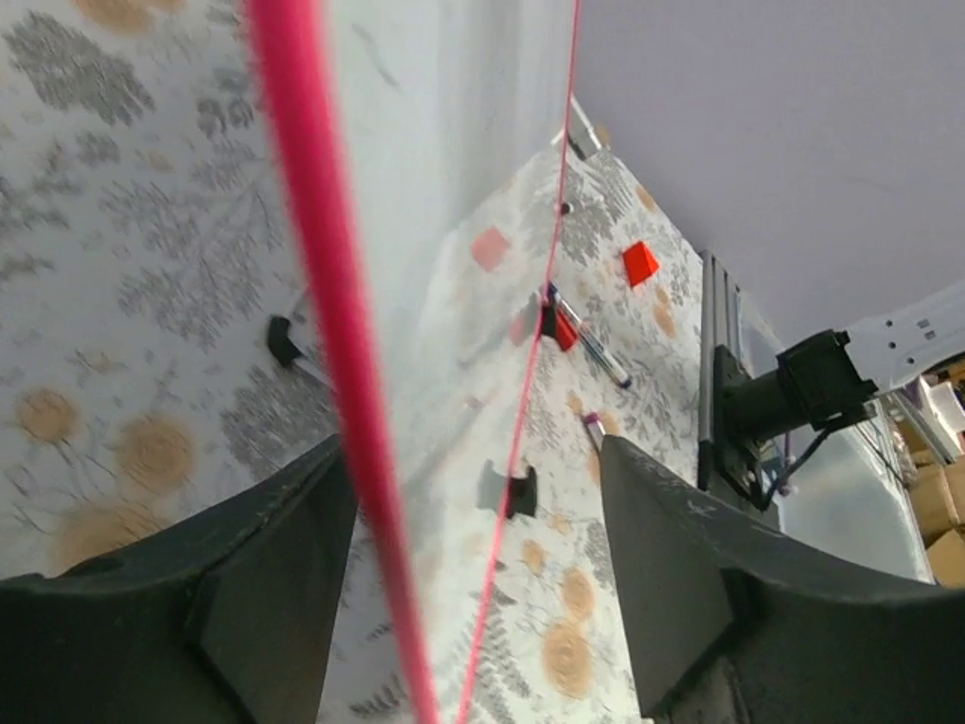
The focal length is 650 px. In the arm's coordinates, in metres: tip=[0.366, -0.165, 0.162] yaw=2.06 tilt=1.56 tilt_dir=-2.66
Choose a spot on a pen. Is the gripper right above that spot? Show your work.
Pen: pixel (602, 355)
Where the gripper would land: (206, 614)
Offset right in the picture ≈ 0.256 m
Offset up in the picture ≈ 0.264 m
Picture right, in the arm's axes = (cos(yaw), sin(yaw)) = (cos(2.06), sin(2.06)) = (-0.470, 0.883)
Picture up, in the arm's axes = (-sin(yaw), cos(yaw)) = (-0.883, -0.470)
Move = offset right × picture right + offset up × picture up = 0.256 × (-0.470, 0.883) + 0.264 × (-0.883, -0.470) = (-0.353, 0.102) m
New position = tip + move = (0.366, -0.165) + (-0.353, 0.102) = (0.013, -0.063) m
Distance to move = √((-0.353)² + 0.102²) = 0.367 m
Lined up (within 0.02 m)? 0.367 ≥ 0.02, so no
